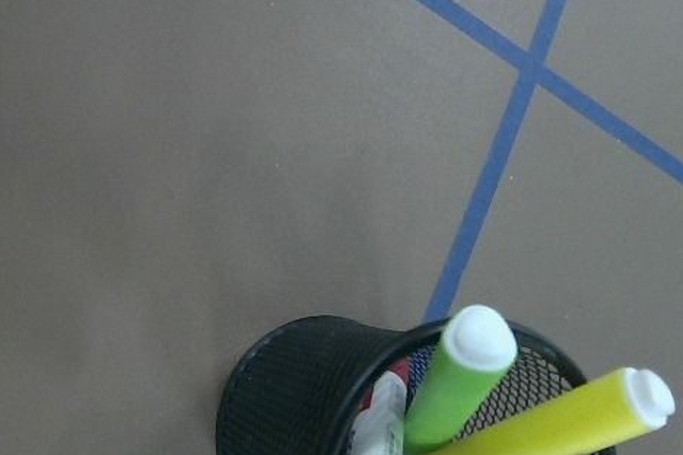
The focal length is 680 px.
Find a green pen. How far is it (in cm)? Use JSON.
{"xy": [477, 350], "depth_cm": 14.9}
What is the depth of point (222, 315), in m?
0.246
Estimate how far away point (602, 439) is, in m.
0.164
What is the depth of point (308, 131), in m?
0.265
